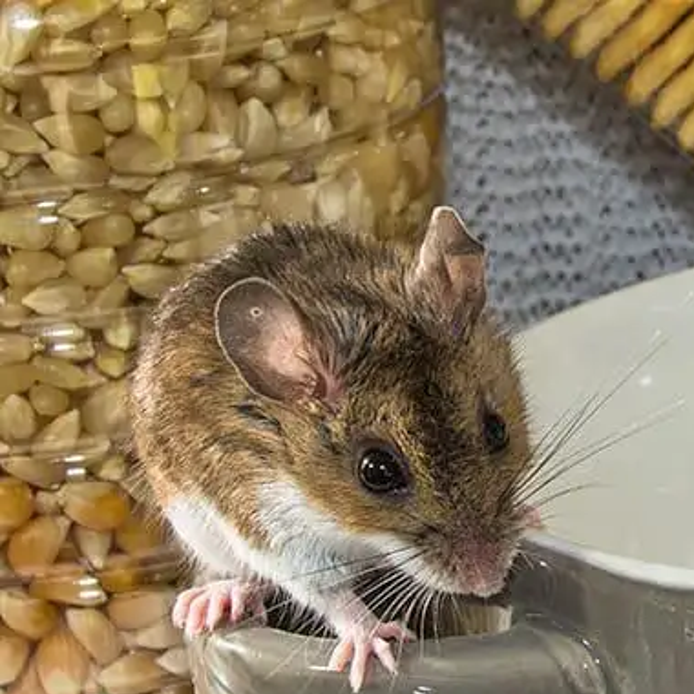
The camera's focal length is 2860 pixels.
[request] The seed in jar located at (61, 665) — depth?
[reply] 395 mm
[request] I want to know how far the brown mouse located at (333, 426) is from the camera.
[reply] 339 mm
